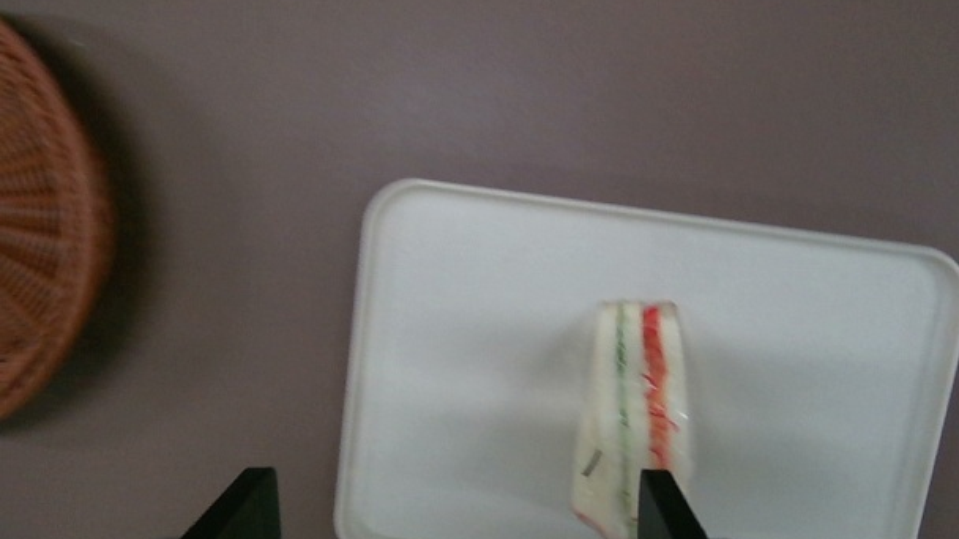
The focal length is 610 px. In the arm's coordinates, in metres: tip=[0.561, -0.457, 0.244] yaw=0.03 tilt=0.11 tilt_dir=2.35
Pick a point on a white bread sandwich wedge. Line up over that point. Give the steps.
White bread sandwich wedge: at (634, 415)
Where the gripper would land: (516, 330)
Error right in the image ≈ 0.071 m
Error up in the image ≈ -0.045 m
Image right, in the arm's axes = (cos(yaw), sin(yaw)) = (cos(0.03), sin(0.03)) = (1.000, 0.030)
Image up, in the arm's axes = (-sin(yaw), cos(yaw)) = (-0.030, 1.000)
Move = error right × image right + error up × image up = 0.071 × (1.000, 0.030) + (-0.045) × (-0.030, 1.000) = (0.072, -0.043) m
Goal = tip + move = (0.561, -0.457) + (0.072, -0.043) = (0.633, -0.500) m
Length of the move = √(0.072² + (-0.043)²) = 0.084 m
Lined up to begin with (within 0.02 m)? 0.084 ≥ 0.02, so no
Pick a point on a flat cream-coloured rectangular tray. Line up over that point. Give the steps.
Flat cream-coloured rectangular tray: at (473, 368)
Where the gripper would land: (516, 330)
Error right in the image ≈ -0.029 m
Error up in the image ≈ -0.026 m
Image right, in the arm's axes = (cos(yaw), sin(yaw)) = (cos(0.03), sin(0.03)) = (1.000, 0.030)
Image up, in the arm's axes = (-sin(yaw), cos(yaw)) = (-0.030, 1.000)
Move = error right × image right + error up × image up = -0.029 × (1.000, 0.030) + (-0.026) × (-0.030, 1.000) = (-0.028, -0.027) m
Goal = tip + move = (0.561, -0.457) + (-0.028, -0.027) = (0.533, -0.484) m
Length of the move = √((-0.028)² + (-0.027)²) = 0.039 m
Lined up to begin with (within 0.02 m)? 0.039 ≥ 0.02, so no
